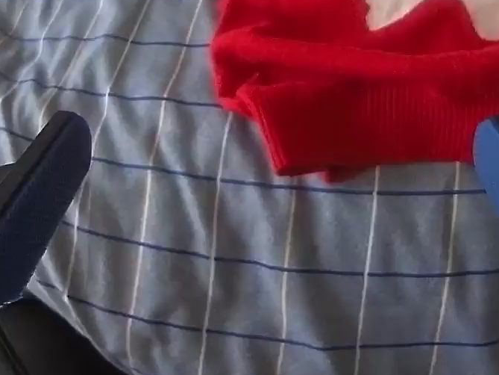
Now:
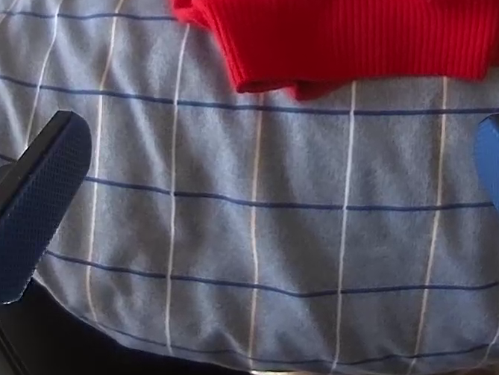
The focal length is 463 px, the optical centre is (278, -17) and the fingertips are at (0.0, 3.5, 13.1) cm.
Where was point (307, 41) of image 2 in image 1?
[340, 132]
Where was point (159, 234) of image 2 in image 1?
[198, 293]
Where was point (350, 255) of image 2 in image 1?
[369, 314]
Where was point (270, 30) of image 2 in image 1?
[307, 122]
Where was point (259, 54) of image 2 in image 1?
[298, 143]
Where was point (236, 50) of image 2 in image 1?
[277, 139]
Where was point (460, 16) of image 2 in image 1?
[473, 110]
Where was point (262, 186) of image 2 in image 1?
[294, 254]
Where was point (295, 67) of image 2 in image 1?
[329, 155]
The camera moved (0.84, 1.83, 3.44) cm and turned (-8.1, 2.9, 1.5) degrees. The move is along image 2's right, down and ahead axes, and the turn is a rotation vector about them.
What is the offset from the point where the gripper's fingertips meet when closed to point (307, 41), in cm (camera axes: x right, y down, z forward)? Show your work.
Same point in image 1: (340, 132)
Lens distortion: too large to triangulate
Estimated depth ~ 23.6 cm
Right of the camera = (x - centre x) * depth / focal length = (307 - 278) * 23.6 / 463 = 1.5 cm
Down from the camera = (y - centre y) * depth / focal length = (41 - (-17)) * 23.6 / 463 = 3.0 cm
From the fingertips = (right, down, depth) - fingertips = (1.5, 3.0, 23.6) - (0.0, 3.5, 13.1) = (1.5, -0.5, 10.5) cm
Would the fingertips close on that exact spot? no
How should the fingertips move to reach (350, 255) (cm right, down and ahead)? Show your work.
Same point in image 1: (369, 314)
Lens distortion: too large to triangulate
Estimated depth ~ 21.4 cm
Right of the camera ~ 3.9 cm
Down from the camera ~ 14.4 cm
From the fingertips = (right, down, depth) - fingertips = (3.9, 14.4, 21.4) - (0.0, 3.5, 13.1) = (3.9, 10.9, 8.3) cm
Would the fingertips close on that exact spot? no
